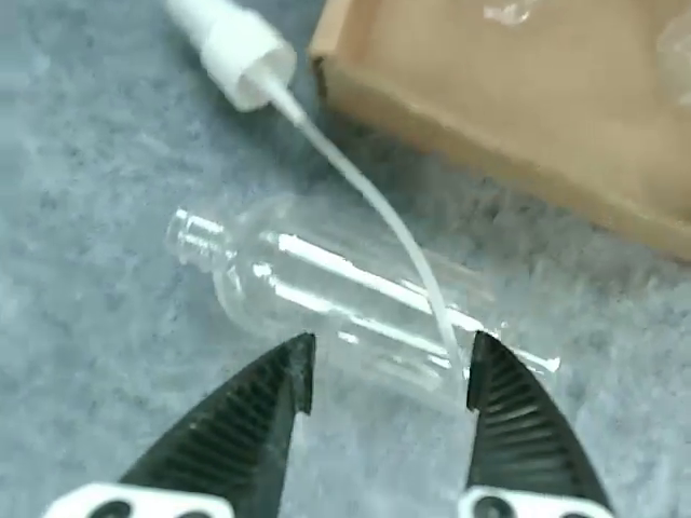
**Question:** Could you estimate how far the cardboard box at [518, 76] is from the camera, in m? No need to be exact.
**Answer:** Looks like 0.13 meters.

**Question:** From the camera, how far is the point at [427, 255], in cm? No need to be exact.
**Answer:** It's roughly 14 centimeters from the lens.

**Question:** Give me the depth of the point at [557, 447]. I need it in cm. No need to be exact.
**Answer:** I'd say 9 centimeters.

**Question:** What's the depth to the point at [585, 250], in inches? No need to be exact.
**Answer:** 6 inches, roughly.

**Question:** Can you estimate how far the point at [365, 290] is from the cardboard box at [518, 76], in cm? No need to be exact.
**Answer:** It comes to 7 centimeters.

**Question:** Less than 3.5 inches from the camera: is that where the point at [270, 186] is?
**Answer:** no

